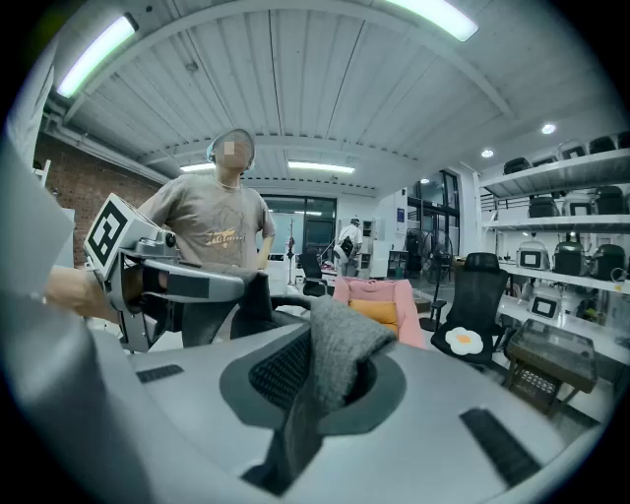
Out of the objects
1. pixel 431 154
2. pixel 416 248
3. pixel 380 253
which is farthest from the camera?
pixel 416 248

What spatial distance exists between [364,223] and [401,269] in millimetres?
1750

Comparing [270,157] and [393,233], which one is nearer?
[270,157]

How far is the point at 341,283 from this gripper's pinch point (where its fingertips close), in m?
1.160

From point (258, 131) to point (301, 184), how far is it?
87.47 inches

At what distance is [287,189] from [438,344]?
4600 millimetres

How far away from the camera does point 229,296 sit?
13.1 cm

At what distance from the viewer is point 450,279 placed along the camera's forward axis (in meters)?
3.559

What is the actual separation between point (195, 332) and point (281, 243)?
178.27 inches

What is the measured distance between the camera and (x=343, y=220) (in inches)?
153.48

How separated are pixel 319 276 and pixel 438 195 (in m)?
6.135

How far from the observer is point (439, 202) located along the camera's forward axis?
16.275ft

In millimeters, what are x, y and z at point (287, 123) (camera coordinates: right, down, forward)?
(-461, -1918, 1805)

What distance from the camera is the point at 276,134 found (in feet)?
6.711

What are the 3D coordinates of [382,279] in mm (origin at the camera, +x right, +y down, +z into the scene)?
(1825, 791, 4046)

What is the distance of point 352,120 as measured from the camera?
1.692 m

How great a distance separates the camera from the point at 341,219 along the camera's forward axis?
4.342 meters

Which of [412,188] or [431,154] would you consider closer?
[431,154]

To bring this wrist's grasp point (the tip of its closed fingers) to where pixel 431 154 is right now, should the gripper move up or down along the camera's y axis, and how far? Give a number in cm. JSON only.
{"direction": "up", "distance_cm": 186.8}

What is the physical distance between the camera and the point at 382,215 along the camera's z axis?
4.432 metres

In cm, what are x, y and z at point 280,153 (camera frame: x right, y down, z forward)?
(-77.3, -197.1, 261.8)

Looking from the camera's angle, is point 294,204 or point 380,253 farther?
point 294,204

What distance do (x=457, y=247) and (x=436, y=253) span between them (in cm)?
542.3

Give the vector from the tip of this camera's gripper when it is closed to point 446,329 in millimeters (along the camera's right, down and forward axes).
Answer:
(1170, 656, 910)

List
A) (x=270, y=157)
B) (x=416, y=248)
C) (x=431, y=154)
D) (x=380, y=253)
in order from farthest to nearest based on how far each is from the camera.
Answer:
(x=416, y=248) > (x=380, y=253) > (x=270, y=157) > (x=431, y=154)

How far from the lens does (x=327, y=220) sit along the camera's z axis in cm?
460.4

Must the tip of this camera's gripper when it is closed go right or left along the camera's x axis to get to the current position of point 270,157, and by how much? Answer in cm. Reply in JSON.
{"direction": "left", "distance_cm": 100.7}
